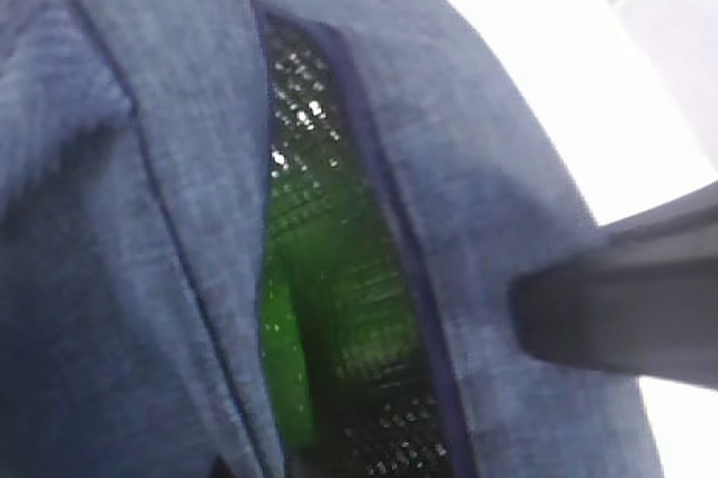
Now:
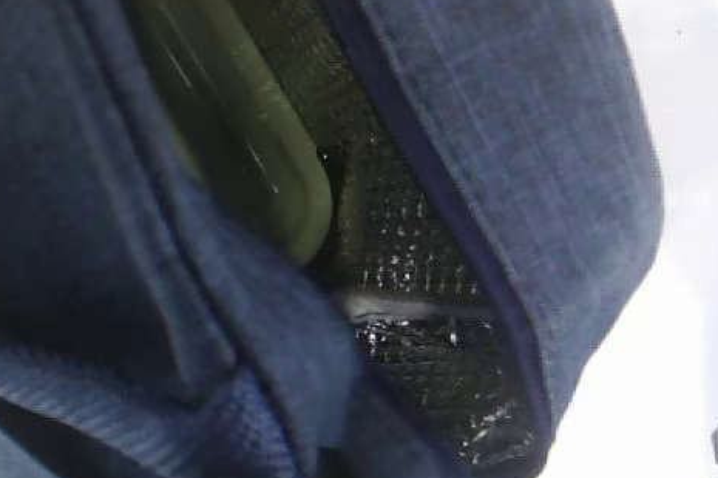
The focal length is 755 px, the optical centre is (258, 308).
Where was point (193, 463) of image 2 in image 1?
moved
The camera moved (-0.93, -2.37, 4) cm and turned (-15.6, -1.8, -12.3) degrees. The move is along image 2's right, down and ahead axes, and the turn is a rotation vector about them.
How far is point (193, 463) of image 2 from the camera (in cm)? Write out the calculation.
In image 1: it moved, so can't triangulate
Depth: about 9.3 cm
